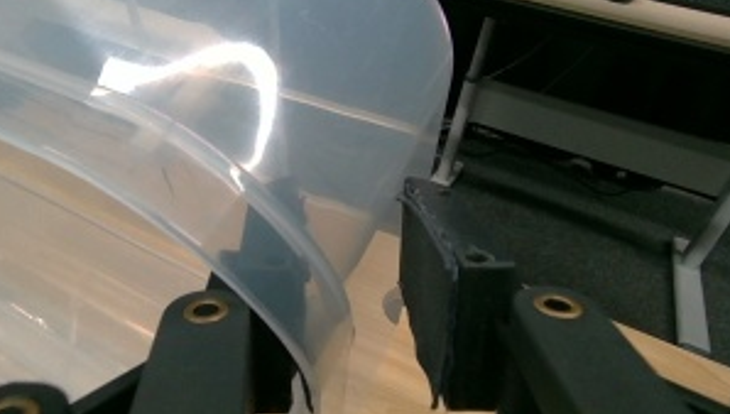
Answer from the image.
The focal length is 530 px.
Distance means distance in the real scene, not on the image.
Pixel (513, 18) and pixel (643, 40) are 22.3 cm apart.
In camera coordinates, pixel (513, 18) has a depth of 103.2 cm.
The camera depth at pixel (248, 319) is 7.0 cm.
From where the picture was taken, pixel (429, 295) is about 8.6 cm away.
By my estimate, pixel (238, 312) is 7.0 cm from the camera.
The distance separating pixel (459, 233) and pixel (429, 295) is roughly 1.1 cm.
Looking at pixel (459, 233) and pixel (643, 40), the camera sits closer to pixel (459, 233).
